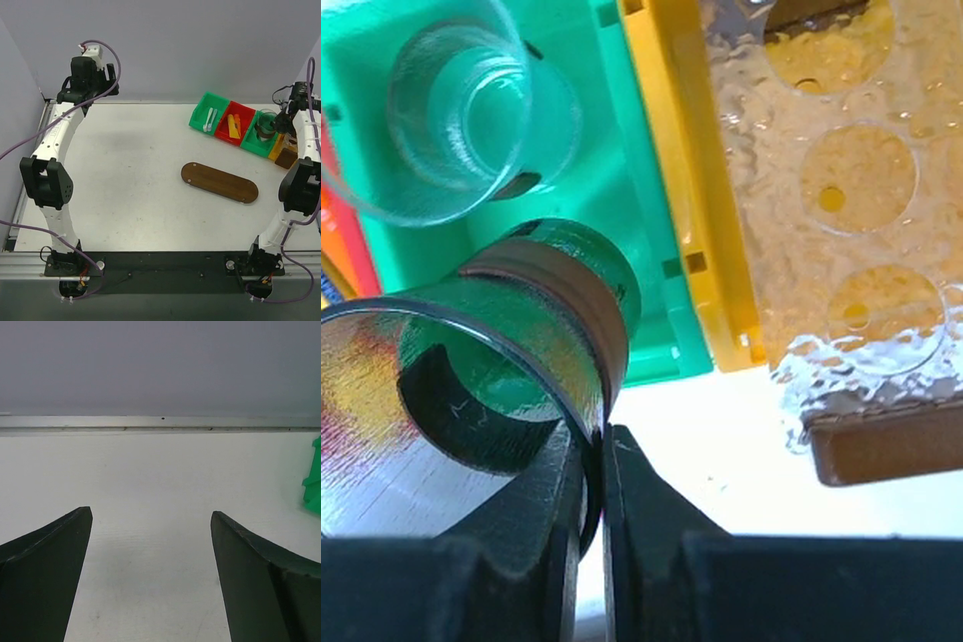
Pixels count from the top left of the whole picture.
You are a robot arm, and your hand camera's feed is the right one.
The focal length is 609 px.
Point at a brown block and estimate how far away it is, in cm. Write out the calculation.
Pixel: (915, 439)
Edge pixels: (915, 405), (924, 474)
Size in pixels = sqrt((924 - 915)^2 + (474 - 405)^2) = 70 px
Physical size: about 2.0 cm
Distance = focal length * physical size / size in pixels = 609 * 2.0 / 70 = 17.4 cm
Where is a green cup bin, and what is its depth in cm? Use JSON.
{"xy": [621, 192], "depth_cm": 29.1}
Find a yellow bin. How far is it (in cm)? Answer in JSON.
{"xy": [703, 184], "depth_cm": 21.2}
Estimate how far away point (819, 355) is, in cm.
19.2
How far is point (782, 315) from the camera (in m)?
0.20
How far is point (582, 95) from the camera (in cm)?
28.2
